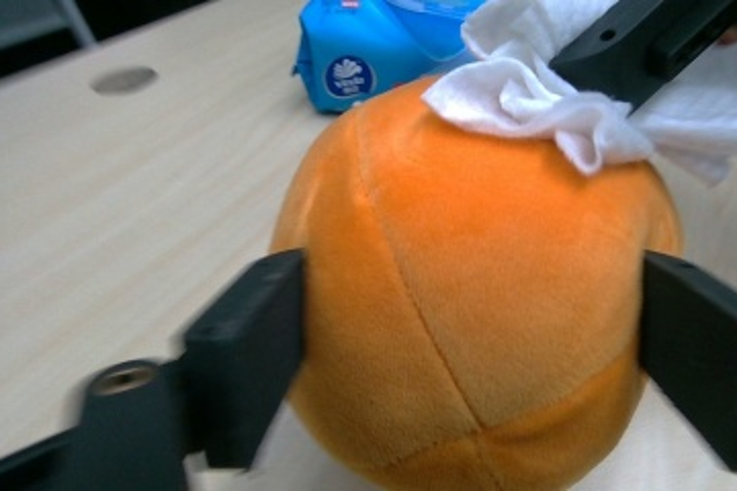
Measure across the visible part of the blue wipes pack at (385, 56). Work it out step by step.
True size ≈ 11.3 cm
Opposite edges: (297, 56), (465, 56)
Size in the image = 465 - 297 = 168 px
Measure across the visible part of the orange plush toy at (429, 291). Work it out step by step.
True size ≈ 7.8 cm
Opposite edges: (277, 233), (642, 372)
Size in the image = √((642 - 277)² + (372 - 233)²) = 391 px
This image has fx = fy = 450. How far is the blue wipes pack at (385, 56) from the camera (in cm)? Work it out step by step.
Distance = focal length · true size / size in the image = 450 · 11.3 / 168 = 30.3 cm
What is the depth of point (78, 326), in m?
0.199
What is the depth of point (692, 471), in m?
0.156
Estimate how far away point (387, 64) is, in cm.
28.7
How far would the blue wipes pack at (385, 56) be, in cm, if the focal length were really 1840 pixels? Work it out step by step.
Distance = focal length · true size / size in the image = 1840 · 11.3 / 168 = 123.8 cm
